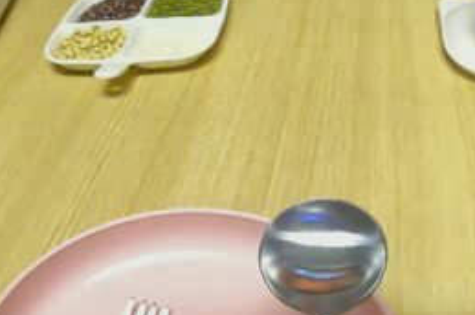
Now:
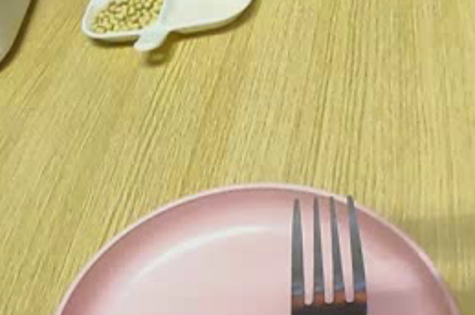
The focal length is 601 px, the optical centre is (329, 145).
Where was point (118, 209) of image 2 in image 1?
[59, 227]
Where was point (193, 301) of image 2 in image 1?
out of view
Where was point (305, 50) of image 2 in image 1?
[261, 92]
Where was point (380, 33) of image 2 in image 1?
[336, 82]
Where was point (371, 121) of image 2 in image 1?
[321, 162]
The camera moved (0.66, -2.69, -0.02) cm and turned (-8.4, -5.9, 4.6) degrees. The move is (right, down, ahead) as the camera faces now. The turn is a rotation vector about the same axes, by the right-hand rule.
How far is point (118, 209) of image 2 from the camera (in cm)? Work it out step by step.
Same point in image 1: (59, 227)
Lens distortion: too large to triangulate
Depth ≈ 34.2 cm
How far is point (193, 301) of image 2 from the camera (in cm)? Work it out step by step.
Same point in image 1: out of view, so can't triangulate
Depth ≈ 28.5 cm
